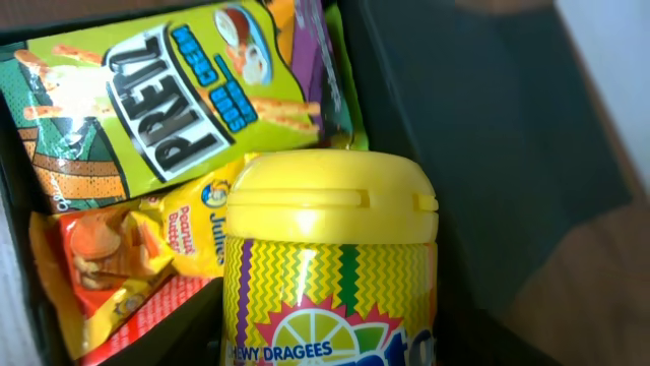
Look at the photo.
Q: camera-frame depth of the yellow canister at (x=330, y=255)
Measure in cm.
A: 6.3cm from the camera.
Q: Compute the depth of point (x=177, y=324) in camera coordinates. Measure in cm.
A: It's about 7.5cm away.
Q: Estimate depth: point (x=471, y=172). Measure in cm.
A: Approximately 20.5cm.
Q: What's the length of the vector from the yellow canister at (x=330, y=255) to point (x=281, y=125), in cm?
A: About 11.1cm.
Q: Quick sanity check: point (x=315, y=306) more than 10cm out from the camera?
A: No.
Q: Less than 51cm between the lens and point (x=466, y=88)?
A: Yes.
